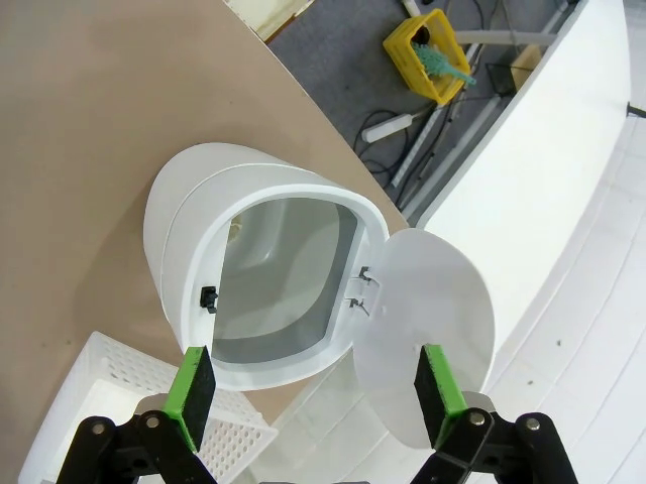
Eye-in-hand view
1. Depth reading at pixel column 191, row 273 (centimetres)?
16.2
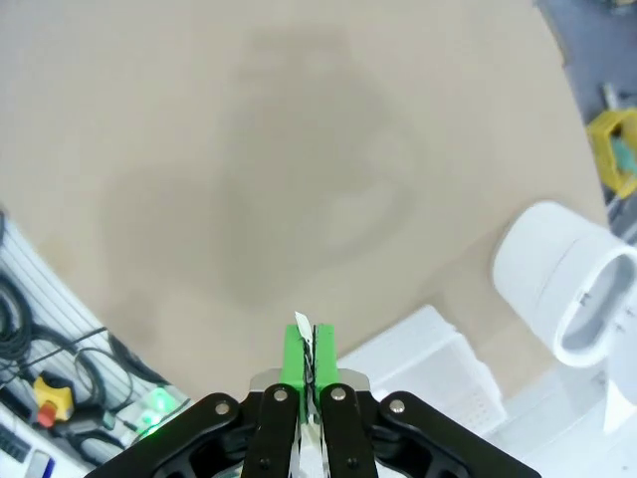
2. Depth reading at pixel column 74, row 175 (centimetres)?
29.8
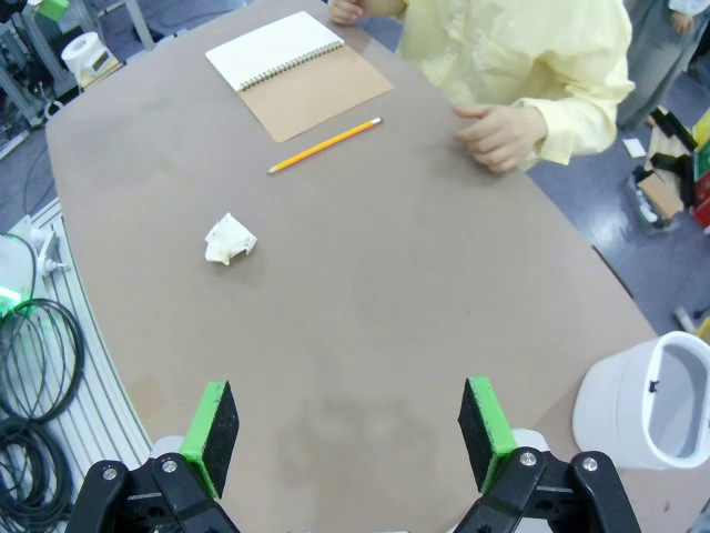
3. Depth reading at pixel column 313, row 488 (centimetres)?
38.2
